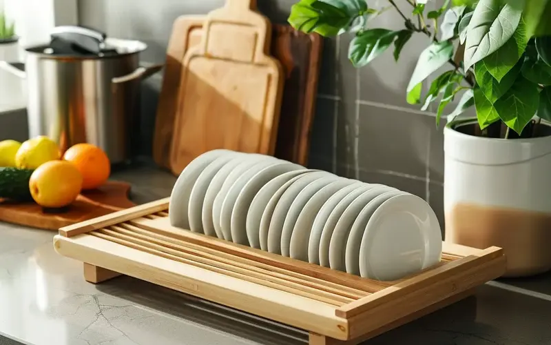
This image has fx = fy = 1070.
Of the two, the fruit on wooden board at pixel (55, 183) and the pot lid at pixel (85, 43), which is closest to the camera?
The fruit on wooden board

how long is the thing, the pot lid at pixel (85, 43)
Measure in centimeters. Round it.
About 21 centimeters

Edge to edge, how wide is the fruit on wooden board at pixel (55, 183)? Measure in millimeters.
About 71 millimeters

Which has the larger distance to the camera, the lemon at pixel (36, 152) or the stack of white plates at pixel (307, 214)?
The lemon

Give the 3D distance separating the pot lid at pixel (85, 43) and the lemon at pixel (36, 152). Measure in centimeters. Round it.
About 25 centimeters

